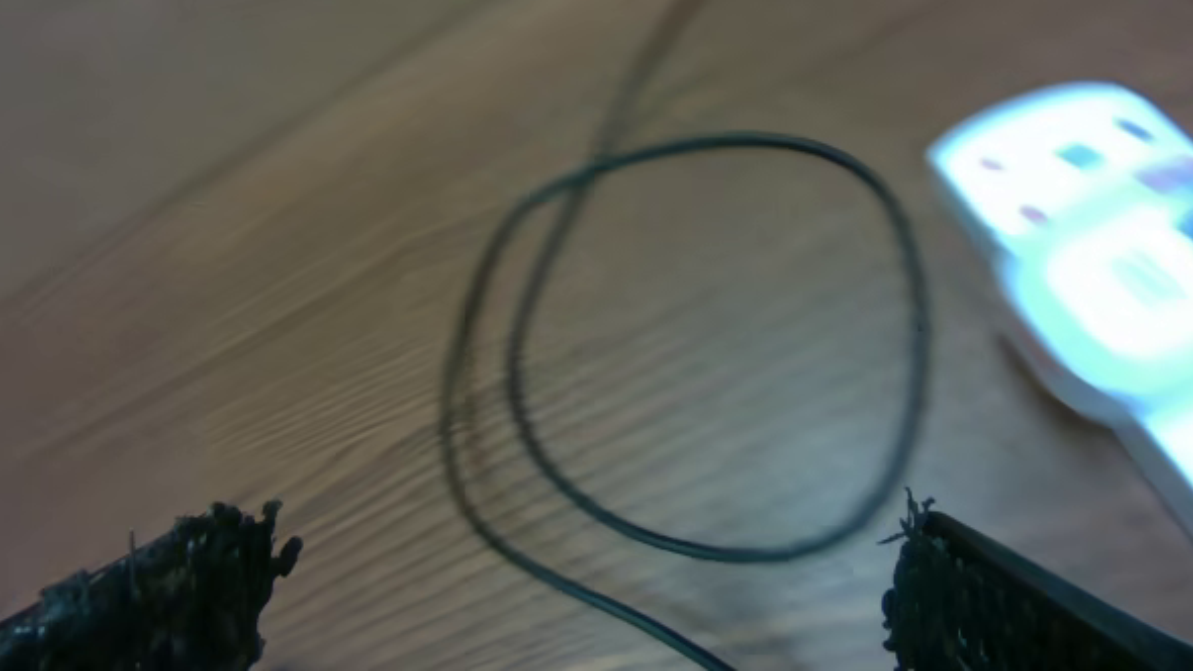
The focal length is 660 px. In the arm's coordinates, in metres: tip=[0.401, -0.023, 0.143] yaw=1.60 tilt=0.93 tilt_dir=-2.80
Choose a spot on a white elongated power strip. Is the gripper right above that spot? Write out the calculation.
White elongated power strip: at (1100, 290)
Where the gripper would land: (761, 582)
Offset right in the picture ≈ 0.105 m
Offset up in the picture ≈ 0.069 m
Picture right, in the arm's axes = (cos(yaw), sin(yaw)) = (cos(1.60), sin(1.60)) = (-0.029, 1.000)
Picture up, in the arm's axes = (-sin(yaw), cos(yaw)) = (-1.000, -0.029)
Move = offset right × picture right + offset up × picture up = 0.105 × (-0.029, 1.000) + 0.069 × (-1.000, -0.029) = (-0.072, 0.103) m
New position = tip + move = (0.401, -0.023) + (-0.072, 0.103) = (0.329, 0.080) m
Length of the move = √((-0.072)² + 0.103²) = 0.126 m
Lined up (within 0.02 m)? 0.126 ≥ 0.02, so no
